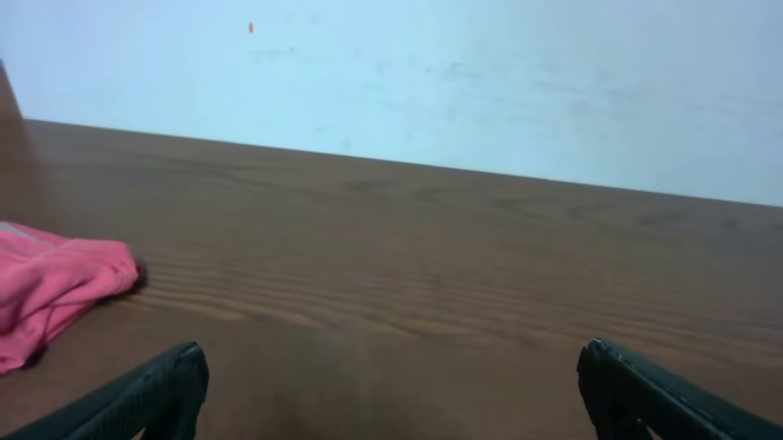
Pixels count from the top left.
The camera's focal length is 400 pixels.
**In the left-right direction, how far is the cloth near (61, 273) from the fingers? Measure in inches. Return JSON. Count right as positive.**
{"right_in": -9.4}

**tcp to the cloth near (61, 273) along the approach axis, how far
Measure in inches. Return JSON.**
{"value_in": 6.6}

